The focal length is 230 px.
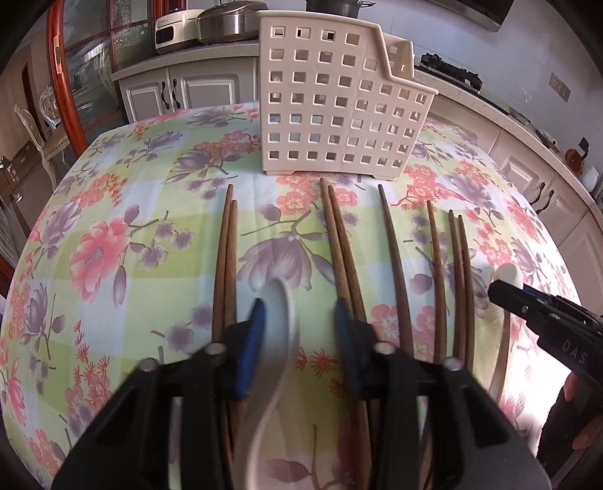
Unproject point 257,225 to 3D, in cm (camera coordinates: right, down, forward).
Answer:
(-3.3, -1.7, 17.3)

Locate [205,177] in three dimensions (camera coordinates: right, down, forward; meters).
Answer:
(-0.093, -0.069, 0.206)

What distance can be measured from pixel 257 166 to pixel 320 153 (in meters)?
0.07

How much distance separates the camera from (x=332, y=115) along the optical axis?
163 millimetres

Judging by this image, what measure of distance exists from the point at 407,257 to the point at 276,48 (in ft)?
0.60

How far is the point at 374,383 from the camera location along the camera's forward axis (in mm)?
63

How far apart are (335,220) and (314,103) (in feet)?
0.31

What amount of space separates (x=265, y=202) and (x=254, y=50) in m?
0.59

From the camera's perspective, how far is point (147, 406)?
4.5 centimetres

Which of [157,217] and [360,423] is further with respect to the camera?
[157,217]

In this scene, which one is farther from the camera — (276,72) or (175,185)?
(175,185)

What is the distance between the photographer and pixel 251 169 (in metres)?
0.22

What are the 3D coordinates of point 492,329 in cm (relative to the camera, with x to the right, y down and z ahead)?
(15.5, 6.6, 13.2)

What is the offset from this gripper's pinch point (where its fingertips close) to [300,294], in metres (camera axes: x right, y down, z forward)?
(0.000, -0.006, 0.013)

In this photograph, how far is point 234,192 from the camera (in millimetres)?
195

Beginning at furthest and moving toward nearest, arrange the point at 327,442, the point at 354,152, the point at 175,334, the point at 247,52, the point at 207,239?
the point at 247,52
the point at 354,152
the point at 207,239
the point at 175,334
the point at 327,442

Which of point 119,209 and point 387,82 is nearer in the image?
point 387,82

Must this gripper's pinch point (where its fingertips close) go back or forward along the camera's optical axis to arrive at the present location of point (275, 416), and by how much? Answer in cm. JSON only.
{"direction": "back", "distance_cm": 3.1}

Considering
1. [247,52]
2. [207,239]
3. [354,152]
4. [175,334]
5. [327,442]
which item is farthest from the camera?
[247,52]

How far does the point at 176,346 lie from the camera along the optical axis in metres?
0.12

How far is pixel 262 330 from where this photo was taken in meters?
0.10

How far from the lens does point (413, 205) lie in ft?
0.68

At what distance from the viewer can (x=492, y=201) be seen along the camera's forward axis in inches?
9.41

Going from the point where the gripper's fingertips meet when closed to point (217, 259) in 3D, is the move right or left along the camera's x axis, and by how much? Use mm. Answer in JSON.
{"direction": "left", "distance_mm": 56}

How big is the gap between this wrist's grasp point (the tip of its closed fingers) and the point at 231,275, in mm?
49

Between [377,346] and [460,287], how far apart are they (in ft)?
0.40

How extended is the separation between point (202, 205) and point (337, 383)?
0.550 ft
